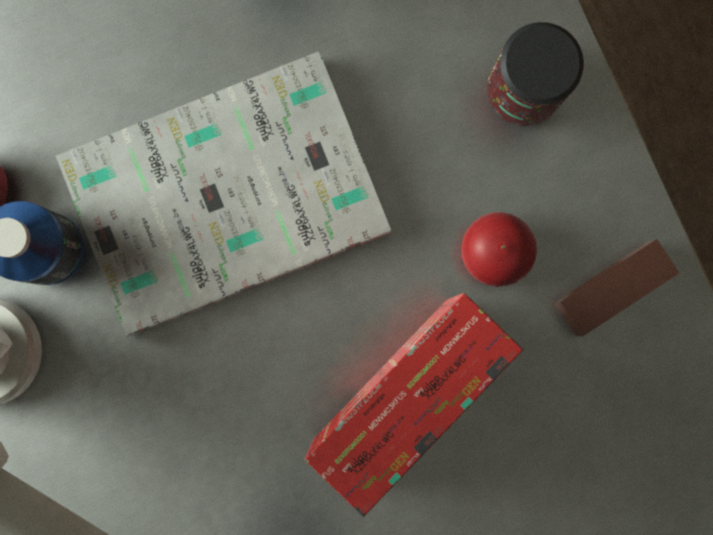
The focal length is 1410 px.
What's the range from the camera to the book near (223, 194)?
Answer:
~119.4 cm.
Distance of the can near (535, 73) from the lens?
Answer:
~110.6 cm.
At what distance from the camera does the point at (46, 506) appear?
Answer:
~80.1 cm.
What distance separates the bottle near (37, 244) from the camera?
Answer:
~110.6 cm.
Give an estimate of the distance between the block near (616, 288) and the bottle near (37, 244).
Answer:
~47.6 cm.
